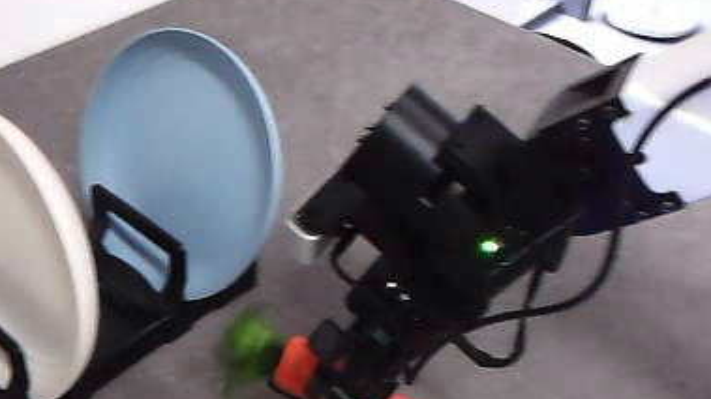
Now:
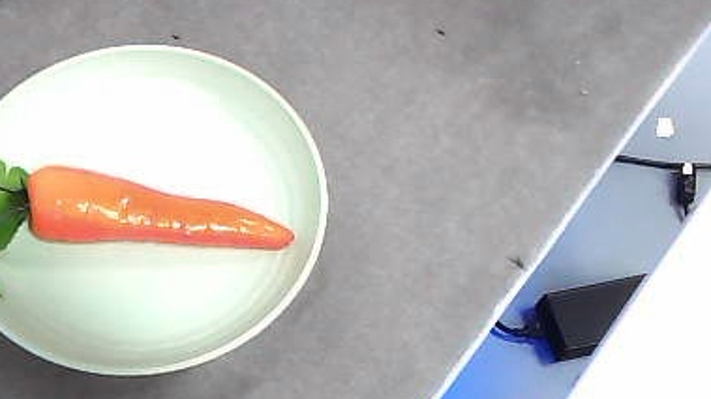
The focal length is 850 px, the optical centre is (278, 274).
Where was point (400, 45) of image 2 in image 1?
out of view
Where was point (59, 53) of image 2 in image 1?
out of view
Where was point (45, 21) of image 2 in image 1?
out of view
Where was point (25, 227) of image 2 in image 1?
out of view
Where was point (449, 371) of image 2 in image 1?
out of view
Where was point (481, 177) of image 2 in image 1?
out of view
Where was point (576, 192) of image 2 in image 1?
out of view
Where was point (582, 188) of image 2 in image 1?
out of view
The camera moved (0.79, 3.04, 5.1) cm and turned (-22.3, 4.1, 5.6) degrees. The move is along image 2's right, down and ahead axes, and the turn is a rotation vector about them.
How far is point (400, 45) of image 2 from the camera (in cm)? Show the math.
Match in image 1: out of view, so can't triangulate
Depth ≈ 53.2 cm
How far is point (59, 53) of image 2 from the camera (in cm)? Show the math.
Match in image 1: out of view, so can't triangulate
Depth ≈ 52.4 cm
